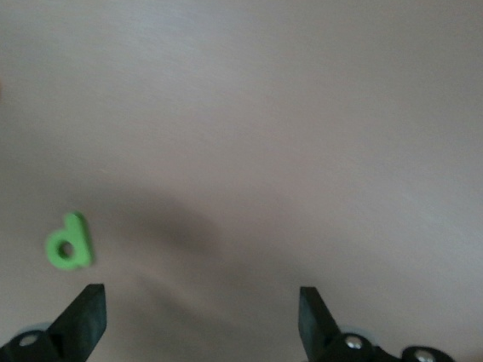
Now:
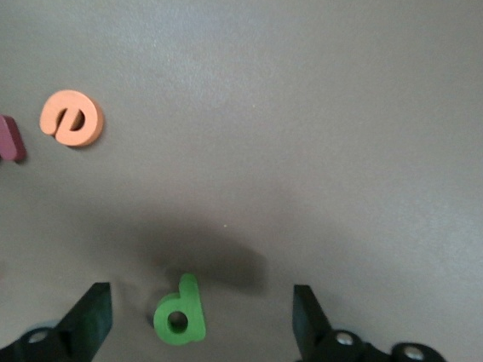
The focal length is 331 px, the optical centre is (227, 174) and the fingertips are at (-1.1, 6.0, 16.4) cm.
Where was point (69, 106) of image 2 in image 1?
out of view
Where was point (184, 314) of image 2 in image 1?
[70, 244]
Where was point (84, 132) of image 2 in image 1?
out of view
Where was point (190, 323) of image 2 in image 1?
[74, 249]
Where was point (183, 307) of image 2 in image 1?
[69, 238]
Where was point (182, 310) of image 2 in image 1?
[69, 240]
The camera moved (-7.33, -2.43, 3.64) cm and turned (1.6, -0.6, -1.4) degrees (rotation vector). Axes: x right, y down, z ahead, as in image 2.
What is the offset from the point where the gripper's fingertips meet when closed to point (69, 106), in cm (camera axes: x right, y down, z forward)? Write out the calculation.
Same point in image 1: out of view, so can't triangulate
Depth ≈ 15.2 cm
Right of the camera = (x - centre x) · depth / focal length = (69 - 227) · 15.2 / 331 = -7.3 cm
Down from the camera = (y - centre y) · depth / focal length = (106 - 174) · 15.2 / 331 = -3.1 cm
From the fingertips = (right, down, depth) - fingertips = (-7.3, -3.1, 15.2) - (-1.1, 6.0, 16.4) = (-6.2, -9.1, -1.2) cm
Between the fingers? no
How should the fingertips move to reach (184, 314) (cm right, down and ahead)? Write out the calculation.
Same point in image 1: (70, 244)
Lens distortion: small
Corrected for the turn = (70, 244) rotated by (-1.6, 0.6, 1.4) degrees = (72, 250)
Shift in x = 72 - 184 = -112 px
Pixels from centre = 72 - 227 = -155 px
Depth = (focal length · move right - pixels from centre · move ahead) / shift = (331 · (-7.33) - (-155) · 3.64) / (-112) = (-2426.23 - (-564.2)) / (-112) = -1862.03 / (-112) = 16.6 cm
Right of the camera = (x - centre x) · depth / focal length = (184 - 227) · 16.6 / 331 = -2.2 cm
Down from the camera = (y - centre y) · depth / focal length = (314 - 174) · 16.6 / 331 = 7.0 cm
From the fingertips = (right, down, depth) - fingertips = (-2.2, 7.0, 16.6) - (-1.1, 6.0, 16.4) = (-1.1, 1.0, 0.2) cm
Between the fingers? maybe
